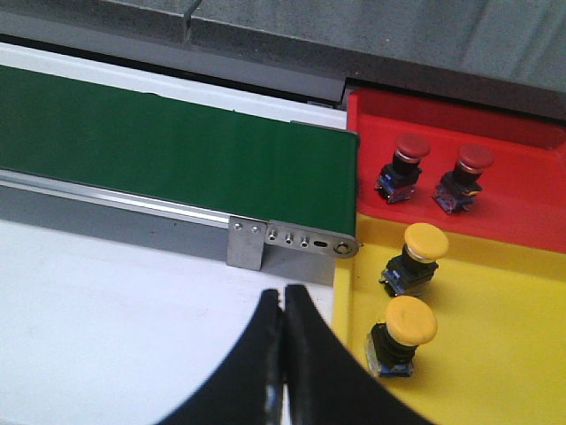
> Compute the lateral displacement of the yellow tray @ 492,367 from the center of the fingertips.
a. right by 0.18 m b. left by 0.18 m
a. right by 0.18 m
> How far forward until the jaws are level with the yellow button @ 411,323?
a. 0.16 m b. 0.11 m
a. 0.16 m
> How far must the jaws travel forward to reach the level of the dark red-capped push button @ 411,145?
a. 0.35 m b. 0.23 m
a. 0.35 m
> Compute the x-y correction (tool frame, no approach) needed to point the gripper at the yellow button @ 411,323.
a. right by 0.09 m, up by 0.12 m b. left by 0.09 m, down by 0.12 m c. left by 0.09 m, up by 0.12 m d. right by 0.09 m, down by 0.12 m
d. right by 0.09 m, down by 0.12 m
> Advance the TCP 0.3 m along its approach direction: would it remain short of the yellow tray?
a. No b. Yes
a. No
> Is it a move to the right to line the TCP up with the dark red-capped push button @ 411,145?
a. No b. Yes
b. Yes
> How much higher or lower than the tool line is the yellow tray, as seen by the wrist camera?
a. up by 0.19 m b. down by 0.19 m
b. down by 0.19 m
